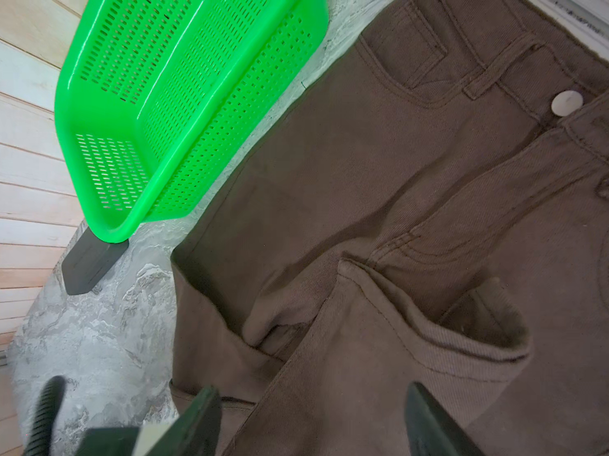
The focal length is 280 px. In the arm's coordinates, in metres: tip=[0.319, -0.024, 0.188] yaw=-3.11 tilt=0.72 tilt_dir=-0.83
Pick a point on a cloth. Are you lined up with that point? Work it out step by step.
Cloth: pixel (470, 244)
Going straight down, the gripper lands at: (387, 329)
Offset right in the image: about 0.052 m
Offset up in the image: about 0.054 m
Image right, in the arm's axes = (cos(yaw), sin(yaw)) = (cos(-3.11), sin(-3.11)) = (-1.000, -0.032)
Image up, in the arm's axes = (-sin(yaw), cos(yaw)) = (0.032, -1.000)
Move = offset right * image right + offset up * image up = 0.052 * (-1.000, -0.032) + 0.054 * (0.032, -1.000) = (-0.050, -0.056) m
Target = tip + move = (0.319, -0.024) + (-0.050, -0.056) = (0.269, -0.080) m
Distance to move = sqrt((-0.050)^2 + (-0.056)^2) = 0.075 m
Lined up (within 0.02 m)? 0.075 >= 0.02, so no
